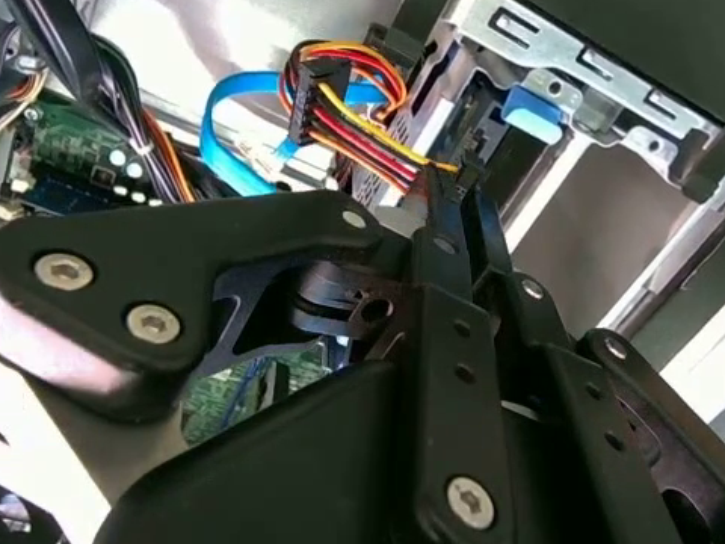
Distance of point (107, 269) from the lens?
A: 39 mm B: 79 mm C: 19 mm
B
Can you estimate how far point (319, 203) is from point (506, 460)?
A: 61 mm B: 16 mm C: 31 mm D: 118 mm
A
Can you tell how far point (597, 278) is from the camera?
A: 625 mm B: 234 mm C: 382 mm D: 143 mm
B
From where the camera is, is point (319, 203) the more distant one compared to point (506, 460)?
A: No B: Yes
B
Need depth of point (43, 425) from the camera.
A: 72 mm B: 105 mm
A
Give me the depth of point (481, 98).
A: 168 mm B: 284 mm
A
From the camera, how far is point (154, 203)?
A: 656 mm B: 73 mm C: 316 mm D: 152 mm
C
